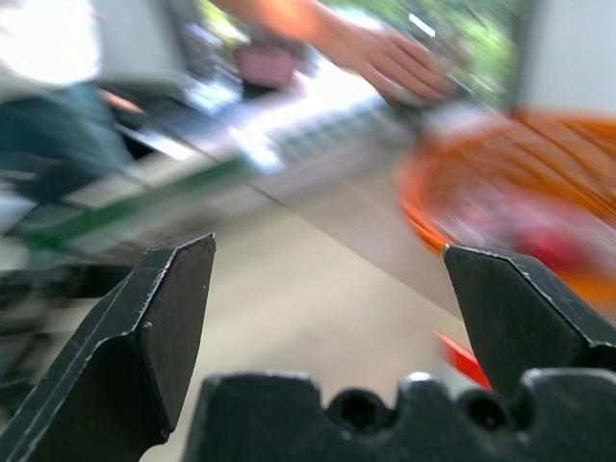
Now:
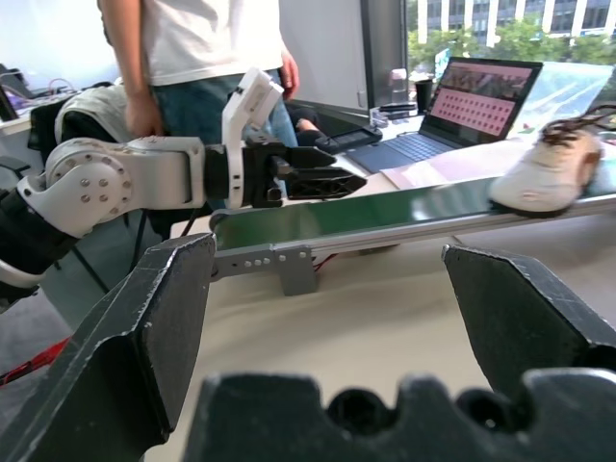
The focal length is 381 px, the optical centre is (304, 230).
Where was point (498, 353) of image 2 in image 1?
on the gripper
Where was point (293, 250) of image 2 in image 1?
[113, 249]
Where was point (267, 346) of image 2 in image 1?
hidden
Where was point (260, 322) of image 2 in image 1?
hidden
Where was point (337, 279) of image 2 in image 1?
hidden
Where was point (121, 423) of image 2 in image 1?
on the gripper
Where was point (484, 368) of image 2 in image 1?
on the gripper
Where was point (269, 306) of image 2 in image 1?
hidden
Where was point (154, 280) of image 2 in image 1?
on the gripper
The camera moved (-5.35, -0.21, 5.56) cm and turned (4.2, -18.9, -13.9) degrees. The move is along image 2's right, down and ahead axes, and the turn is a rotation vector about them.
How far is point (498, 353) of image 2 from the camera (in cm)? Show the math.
Match in image 1: it moves with the camera, so can't triangulate
Depth ≈ 8.0 cm
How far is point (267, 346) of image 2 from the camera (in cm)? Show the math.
Match in image 1: hidden, so can't triangulate
Depth ≈ 35.1 cm
